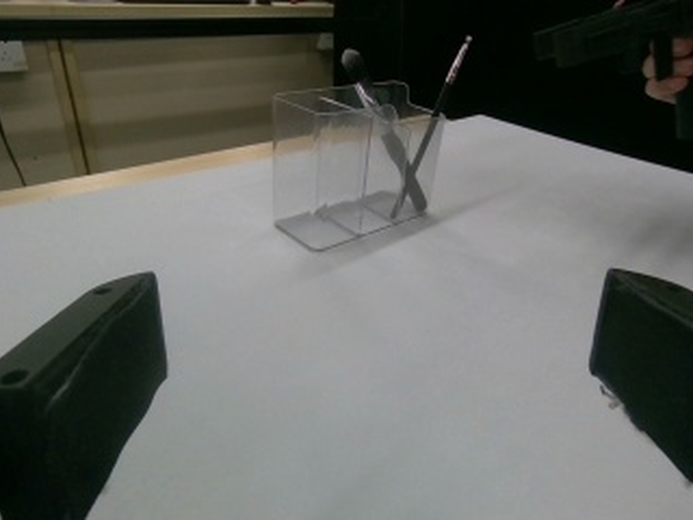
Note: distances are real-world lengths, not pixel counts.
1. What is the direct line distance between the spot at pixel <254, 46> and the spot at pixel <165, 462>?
Approx. 1618 millimetres.
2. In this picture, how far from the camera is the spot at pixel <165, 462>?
Approx. 191 millimetres.
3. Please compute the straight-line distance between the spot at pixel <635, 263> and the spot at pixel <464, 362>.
Approx. 197 millimetres.
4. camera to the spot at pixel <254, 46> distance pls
Approx. 1575 millimetres.
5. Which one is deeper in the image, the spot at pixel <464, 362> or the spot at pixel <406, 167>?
The spot at pixel <406, 167>.
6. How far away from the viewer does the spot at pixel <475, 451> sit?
Approx. 207 millimetres.
